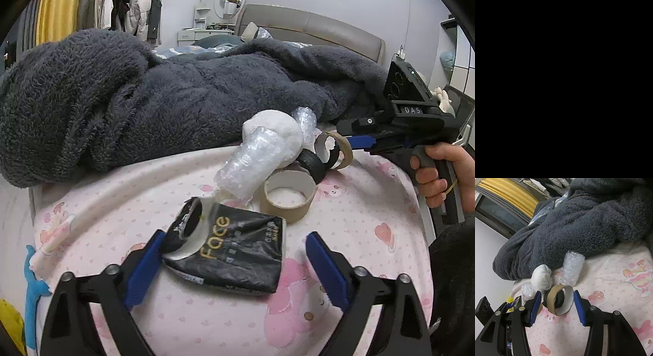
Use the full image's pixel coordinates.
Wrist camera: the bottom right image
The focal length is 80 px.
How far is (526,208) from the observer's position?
136.9cm

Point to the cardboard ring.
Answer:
(560, 300)

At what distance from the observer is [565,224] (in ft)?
0.53

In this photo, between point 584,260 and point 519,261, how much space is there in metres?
0.22

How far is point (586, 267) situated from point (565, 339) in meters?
0.14

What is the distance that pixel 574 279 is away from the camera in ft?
0.51

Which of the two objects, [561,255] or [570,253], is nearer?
[570,253]

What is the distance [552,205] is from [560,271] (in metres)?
0.54

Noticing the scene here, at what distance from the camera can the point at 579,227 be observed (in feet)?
0.44

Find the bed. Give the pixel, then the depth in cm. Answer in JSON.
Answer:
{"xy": [612, 301], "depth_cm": 9.9}

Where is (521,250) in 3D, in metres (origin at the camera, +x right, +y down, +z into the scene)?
(-0.148, -0.061, 0.265)

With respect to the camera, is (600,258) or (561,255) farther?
(561,255)

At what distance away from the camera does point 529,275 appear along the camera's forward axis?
26.5cm

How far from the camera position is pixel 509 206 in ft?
3.81

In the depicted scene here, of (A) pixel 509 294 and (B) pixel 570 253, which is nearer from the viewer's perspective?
(B) pixel 570 253

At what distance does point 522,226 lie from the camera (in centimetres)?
197.0

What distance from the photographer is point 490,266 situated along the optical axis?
1.08 meters

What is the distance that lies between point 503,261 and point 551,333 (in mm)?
287

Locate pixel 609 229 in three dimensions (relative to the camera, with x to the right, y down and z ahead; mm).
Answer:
(74, -60, 112)
